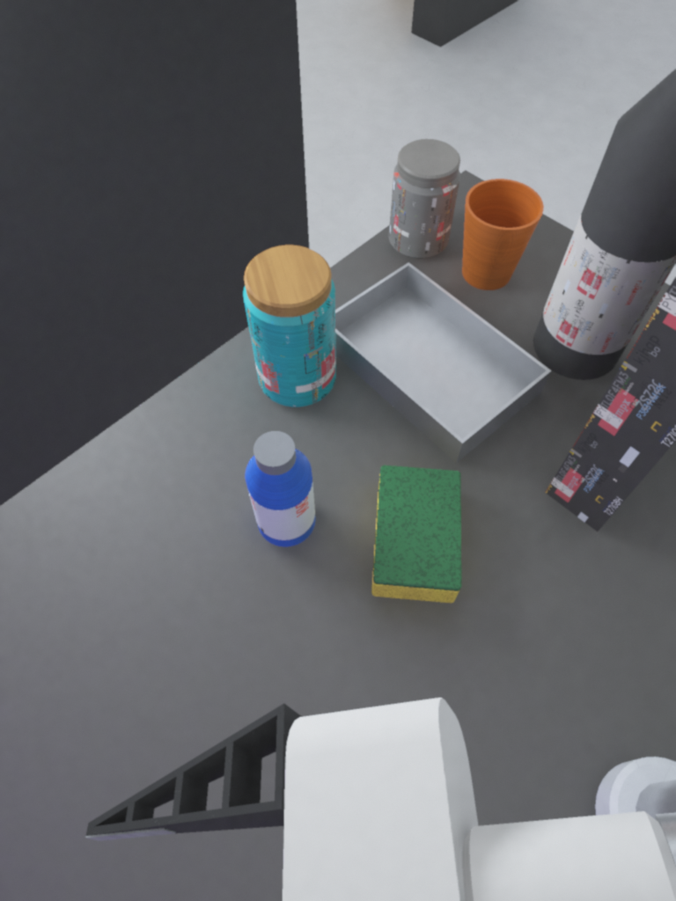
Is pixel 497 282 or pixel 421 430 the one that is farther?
pixel 497 282

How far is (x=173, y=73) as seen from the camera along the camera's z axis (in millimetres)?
792

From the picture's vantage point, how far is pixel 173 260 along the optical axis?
0.984m

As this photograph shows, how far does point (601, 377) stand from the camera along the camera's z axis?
0.646 metres

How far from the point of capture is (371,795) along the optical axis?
210 millimetres

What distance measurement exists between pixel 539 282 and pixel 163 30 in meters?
0.527

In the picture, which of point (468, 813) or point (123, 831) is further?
point (123, 831)

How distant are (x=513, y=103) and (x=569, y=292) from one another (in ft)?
6.094

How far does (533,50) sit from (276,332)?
2300 millimetres

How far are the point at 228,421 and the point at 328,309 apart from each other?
16.0cm

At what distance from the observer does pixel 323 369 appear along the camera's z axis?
589 mm

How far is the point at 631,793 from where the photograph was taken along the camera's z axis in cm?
42.6

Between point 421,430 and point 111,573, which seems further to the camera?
point 421,430

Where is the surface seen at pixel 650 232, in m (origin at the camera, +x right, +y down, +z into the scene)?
(0.238, -0.166, 0.487)

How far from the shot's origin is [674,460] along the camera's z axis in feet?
1.956

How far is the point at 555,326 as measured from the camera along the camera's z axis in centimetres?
61.2

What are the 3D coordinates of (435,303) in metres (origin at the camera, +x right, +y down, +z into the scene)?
(0.104, -0.157, 0.681)
